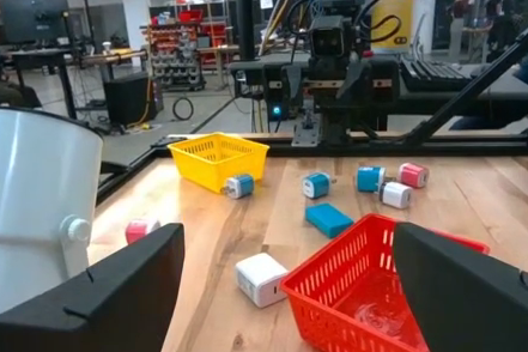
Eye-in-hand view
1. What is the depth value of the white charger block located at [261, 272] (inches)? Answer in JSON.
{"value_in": 14.3}
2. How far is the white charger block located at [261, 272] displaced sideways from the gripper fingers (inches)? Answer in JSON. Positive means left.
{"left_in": 0.2}
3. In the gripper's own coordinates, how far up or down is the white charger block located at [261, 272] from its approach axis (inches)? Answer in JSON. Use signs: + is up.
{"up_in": -6.3}
